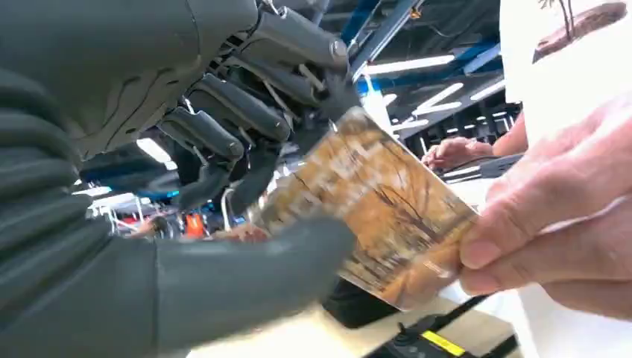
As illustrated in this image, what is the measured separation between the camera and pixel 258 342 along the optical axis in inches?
27.47

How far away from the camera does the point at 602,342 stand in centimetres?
22.9

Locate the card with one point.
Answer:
(373,216)

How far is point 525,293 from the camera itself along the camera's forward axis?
22.2 cm

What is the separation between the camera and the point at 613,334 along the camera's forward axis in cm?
23.0

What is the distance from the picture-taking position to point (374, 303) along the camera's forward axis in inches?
25.31
